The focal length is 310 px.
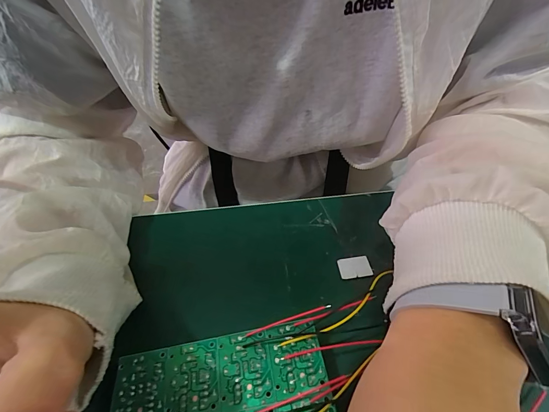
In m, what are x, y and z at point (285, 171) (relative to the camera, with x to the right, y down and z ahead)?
(0.013, -0.038, 0.340)

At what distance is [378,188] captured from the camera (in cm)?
36.0

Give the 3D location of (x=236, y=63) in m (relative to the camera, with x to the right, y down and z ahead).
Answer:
(-0.029, -0.108, 0.235)

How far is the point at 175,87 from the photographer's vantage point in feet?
0.77

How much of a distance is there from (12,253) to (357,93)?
25.2 centimetres

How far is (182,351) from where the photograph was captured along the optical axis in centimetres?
16.0

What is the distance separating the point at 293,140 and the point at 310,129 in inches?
0.69

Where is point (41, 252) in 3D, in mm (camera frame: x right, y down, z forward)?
(-124, 24, 164)

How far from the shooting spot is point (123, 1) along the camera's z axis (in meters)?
0.17

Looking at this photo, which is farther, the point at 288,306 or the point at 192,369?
the point at 288,306

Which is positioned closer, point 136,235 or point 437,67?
point 437,67

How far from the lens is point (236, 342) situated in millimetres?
160

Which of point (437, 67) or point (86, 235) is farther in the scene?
point (437, 67)

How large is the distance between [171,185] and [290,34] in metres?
0.24

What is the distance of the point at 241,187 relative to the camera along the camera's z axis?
13.83 inches

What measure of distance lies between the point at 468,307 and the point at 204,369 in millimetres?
124

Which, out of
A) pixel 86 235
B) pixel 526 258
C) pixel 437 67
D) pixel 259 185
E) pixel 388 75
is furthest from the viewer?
pixel 259 185

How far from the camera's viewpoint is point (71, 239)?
0.17 m

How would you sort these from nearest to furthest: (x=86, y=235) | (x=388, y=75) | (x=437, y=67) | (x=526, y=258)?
(x=526, y=258)
(x=86, y=235)
(x=437, y=67)
(x=388, y=75)

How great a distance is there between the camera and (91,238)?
175 mm

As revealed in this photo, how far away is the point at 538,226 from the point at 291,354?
138 mm

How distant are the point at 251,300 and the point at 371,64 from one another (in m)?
0.19

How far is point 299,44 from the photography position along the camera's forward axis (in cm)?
21.5
